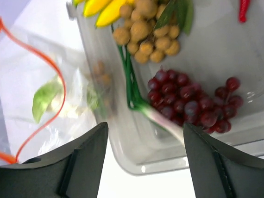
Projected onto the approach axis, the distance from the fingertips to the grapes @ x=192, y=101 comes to 7.8 cm.
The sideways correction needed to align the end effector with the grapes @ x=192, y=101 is 6.3 cm to the right.
